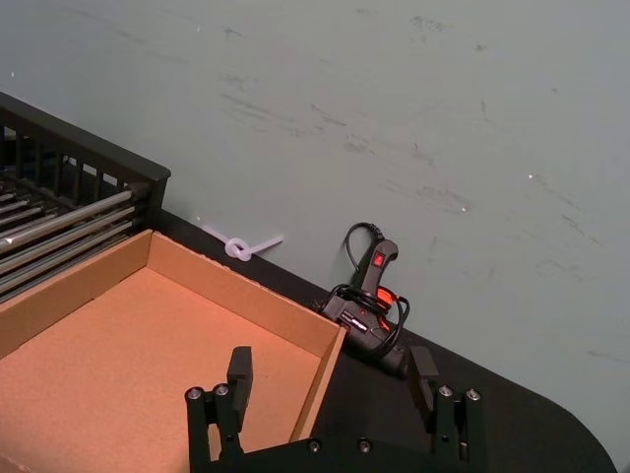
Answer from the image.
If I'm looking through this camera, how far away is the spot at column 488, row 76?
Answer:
about 32.1 centimeters
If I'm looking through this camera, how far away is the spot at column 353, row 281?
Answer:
about 42.1 centimeters
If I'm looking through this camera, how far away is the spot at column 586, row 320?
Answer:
about 36.9 centimeters
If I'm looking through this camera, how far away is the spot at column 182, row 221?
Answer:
about 46.4 centimeters
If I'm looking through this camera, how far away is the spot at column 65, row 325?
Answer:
about 28.0 centimeters
